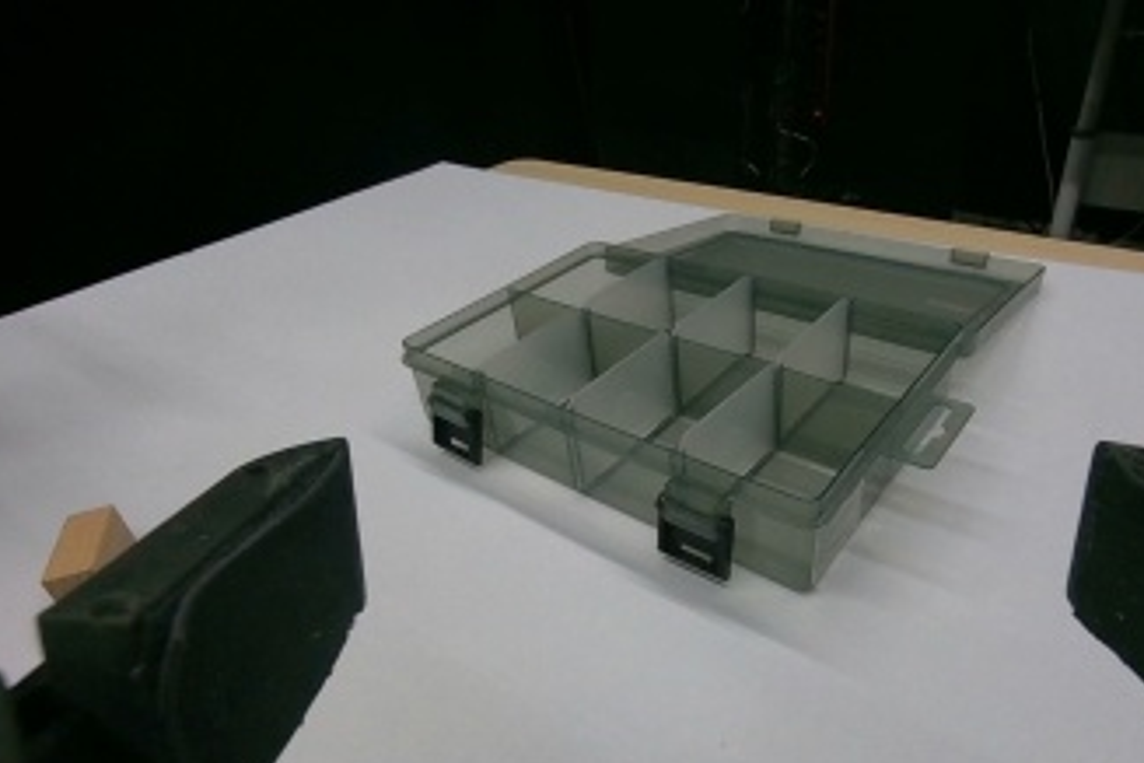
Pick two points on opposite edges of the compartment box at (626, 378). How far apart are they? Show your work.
Actual size: about 22.2 cm
Edge pixels: (408, 343), (957, 433)
Apparent size = sqrt((957 - 408)^2 + (433 - 343)^2) = 556 px
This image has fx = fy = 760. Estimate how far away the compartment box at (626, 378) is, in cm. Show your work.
Depth = focal length * actual size / apparent size = 760 * 22.2 / 556 = 30.3 cm
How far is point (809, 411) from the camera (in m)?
0.286
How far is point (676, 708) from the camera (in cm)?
21.5
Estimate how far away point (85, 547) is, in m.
0.253
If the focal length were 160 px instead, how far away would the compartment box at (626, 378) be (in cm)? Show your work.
Depth = focal length * actual size / apparent size = 160 * 22.2 / 556 = 6.4 cm
